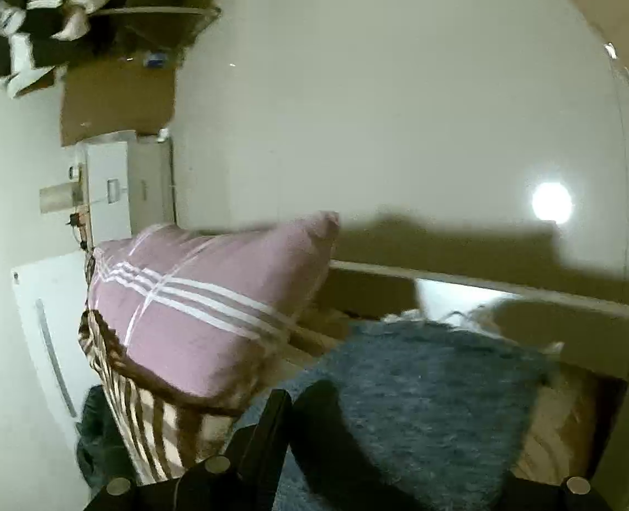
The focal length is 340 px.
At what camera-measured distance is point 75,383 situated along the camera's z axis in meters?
1.896

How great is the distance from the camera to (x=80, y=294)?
1.894 meters

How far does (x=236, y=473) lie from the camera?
0.231 feet

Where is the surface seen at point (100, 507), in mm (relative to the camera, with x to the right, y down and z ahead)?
(-54, 56, 51)

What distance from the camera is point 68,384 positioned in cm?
186.6

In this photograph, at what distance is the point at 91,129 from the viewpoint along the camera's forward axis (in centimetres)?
122.0

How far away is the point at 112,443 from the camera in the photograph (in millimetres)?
1478

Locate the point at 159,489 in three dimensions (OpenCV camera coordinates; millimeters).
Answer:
(-43, 58, 66)

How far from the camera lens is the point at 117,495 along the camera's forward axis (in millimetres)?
57

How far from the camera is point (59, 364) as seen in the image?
183.0 centimetres

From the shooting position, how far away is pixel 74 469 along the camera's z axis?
1837 millimetres
